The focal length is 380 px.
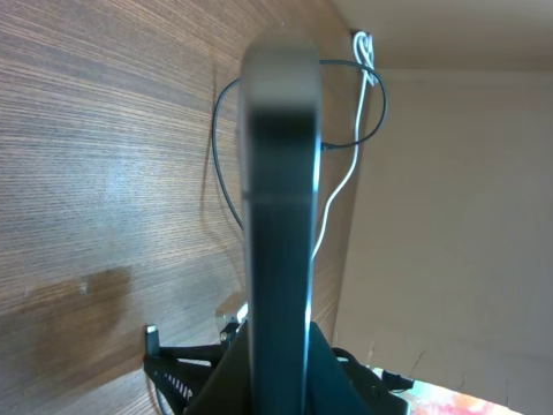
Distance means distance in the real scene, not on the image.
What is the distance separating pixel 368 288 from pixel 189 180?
2.431 feet

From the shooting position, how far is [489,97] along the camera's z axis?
0.835m

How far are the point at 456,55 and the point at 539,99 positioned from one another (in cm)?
20.6

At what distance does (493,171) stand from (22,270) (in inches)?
35.45

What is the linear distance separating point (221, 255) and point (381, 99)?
0.685 meters

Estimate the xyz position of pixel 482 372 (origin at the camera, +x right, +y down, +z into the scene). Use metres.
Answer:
(0.496, 0.399, 0.882)

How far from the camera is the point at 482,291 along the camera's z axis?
87.0cm

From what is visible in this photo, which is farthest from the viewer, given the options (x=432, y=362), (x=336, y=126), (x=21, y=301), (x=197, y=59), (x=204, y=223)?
(x=432, y=362)

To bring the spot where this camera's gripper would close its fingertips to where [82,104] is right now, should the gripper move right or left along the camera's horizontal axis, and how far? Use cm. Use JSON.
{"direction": "left", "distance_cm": 13.5}

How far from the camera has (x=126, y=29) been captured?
280 millimetres

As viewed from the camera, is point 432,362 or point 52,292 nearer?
point 52,292

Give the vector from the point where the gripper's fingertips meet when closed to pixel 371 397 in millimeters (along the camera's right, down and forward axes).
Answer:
(64, 95, 157)

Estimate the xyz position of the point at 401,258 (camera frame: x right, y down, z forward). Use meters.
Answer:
(0.320, 0.131, 0.948)

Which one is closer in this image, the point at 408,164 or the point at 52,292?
the point at 52,292

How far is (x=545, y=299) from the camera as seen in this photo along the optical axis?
816 mm

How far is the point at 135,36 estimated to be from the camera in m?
0.289

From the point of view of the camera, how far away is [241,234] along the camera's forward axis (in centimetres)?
48.2

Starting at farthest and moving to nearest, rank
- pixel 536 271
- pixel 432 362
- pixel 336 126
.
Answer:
pixel 432 362 → pixel 536 271 → pixel 336 126

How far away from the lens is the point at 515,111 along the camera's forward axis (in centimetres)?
81.3

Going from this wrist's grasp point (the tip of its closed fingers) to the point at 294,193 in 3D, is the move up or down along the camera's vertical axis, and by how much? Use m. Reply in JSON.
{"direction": "up", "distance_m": 0.036}

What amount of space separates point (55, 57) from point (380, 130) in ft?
2.732

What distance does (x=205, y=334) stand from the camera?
0.444 meters

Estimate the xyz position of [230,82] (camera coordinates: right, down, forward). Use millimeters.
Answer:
(-50, -136, 409)

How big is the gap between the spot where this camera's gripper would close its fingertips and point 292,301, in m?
0.044

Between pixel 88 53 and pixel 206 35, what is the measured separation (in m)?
0.136

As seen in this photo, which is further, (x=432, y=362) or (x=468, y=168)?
(x=432, y=362)

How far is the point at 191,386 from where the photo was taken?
316 mm
